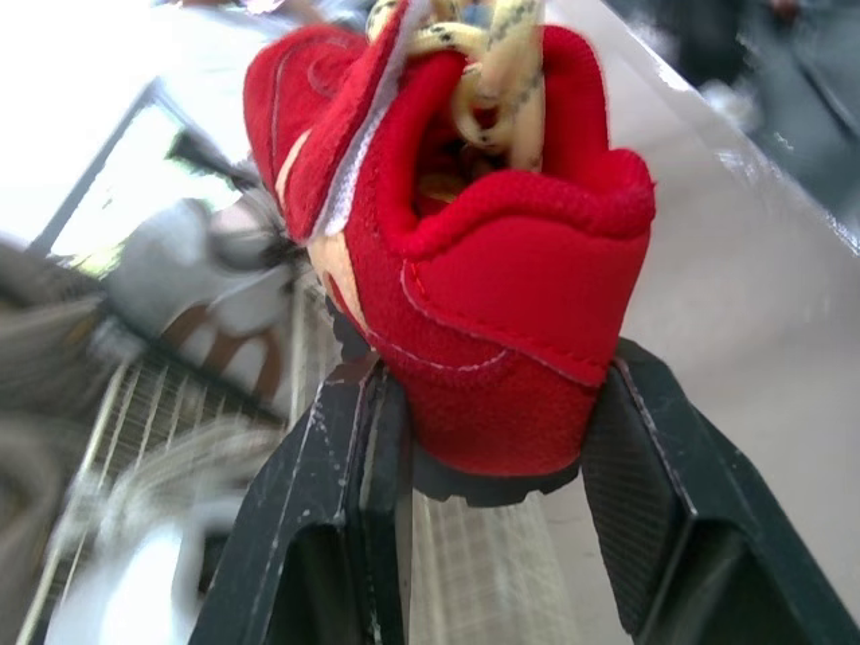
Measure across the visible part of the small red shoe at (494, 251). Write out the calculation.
True size ≈ 6.2 cm
Edge pixels: (386, 29), (583, 435)
Apparent size = √((583 - 386)² + (435 - 29)²) = 451 px
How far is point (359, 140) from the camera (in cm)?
7.1
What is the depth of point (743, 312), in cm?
30.5
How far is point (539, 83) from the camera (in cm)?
7.0
